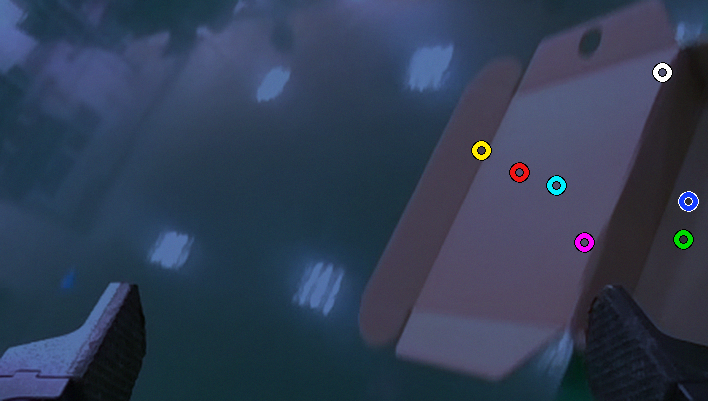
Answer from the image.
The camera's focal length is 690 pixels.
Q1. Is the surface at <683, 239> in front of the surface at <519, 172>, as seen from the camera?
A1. yes

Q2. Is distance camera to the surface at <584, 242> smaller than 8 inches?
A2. no

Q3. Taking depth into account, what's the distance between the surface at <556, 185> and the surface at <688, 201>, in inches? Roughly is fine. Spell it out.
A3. four inches

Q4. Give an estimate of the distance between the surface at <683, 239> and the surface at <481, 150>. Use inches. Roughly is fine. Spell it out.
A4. eight inches

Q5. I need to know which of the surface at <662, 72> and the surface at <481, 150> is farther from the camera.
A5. the surface at <481, 150>

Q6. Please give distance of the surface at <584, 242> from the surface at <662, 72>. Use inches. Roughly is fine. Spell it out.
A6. six inches

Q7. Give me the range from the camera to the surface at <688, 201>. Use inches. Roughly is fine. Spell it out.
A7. nineteen inches

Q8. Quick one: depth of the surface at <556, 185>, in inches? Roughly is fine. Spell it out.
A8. twenty-one inches

